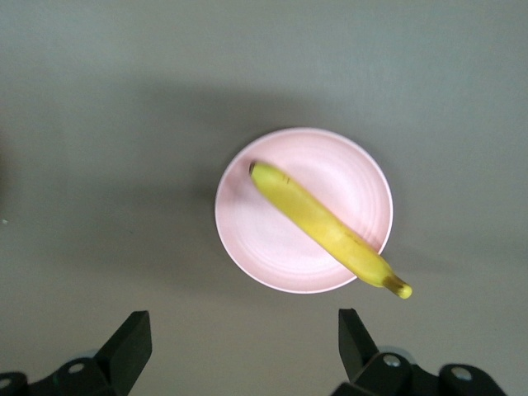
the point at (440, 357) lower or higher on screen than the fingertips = Lower.
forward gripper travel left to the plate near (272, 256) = 225mm.
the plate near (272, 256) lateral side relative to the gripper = Right.
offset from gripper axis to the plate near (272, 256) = 21mm right, 36mm down.
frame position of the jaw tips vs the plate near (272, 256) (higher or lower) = Lower.
